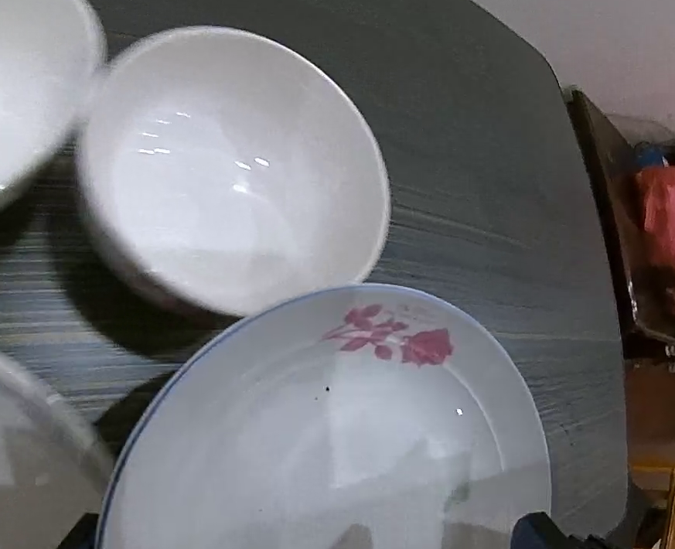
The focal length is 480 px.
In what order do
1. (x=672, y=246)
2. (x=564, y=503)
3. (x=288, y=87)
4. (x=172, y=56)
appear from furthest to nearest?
(x=672, y=246) > (x=564, y=503) > (x=288, y=87) > (x=172, y=56)

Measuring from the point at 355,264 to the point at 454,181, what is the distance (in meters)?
0.197

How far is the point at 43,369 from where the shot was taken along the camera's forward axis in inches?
6.48

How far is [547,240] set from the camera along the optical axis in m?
0.425

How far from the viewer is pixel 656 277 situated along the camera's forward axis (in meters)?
0.870

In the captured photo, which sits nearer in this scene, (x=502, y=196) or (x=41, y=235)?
(x=41, y=235)

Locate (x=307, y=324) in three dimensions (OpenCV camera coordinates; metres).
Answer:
(-0.008, 0.013, 0.128)

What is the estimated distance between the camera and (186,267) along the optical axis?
0.627ft

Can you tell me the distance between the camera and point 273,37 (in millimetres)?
283

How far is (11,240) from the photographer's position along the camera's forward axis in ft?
0.555

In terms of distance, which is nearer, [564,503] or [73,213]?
[73,213]

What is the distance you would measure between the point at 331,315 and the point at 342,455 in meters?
0.051

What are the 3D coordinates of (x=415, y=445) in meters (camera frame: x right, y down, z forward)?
(0.029, 0.061, 0.161)

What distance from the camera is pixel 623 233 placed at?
31.49 inches

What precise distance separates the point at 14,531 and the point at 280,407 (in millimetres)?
117

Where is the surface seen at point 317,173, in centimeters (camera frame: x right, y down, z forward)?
(-0.9, -4.9, 22.4)

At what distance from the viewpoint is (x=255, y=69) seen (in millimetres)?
201

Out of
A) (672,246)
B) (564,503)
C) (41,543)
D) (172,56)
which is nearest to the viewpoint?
(41,543)

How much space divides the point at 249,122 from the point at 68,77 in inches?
3.47

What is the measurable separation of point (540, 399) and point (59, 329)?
34.7 centimetres

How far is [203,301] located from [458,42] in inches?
15.55

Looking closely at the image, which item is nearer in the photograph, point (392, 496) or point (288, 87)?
point (392, 496)

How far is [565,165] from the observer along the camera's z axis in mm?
500
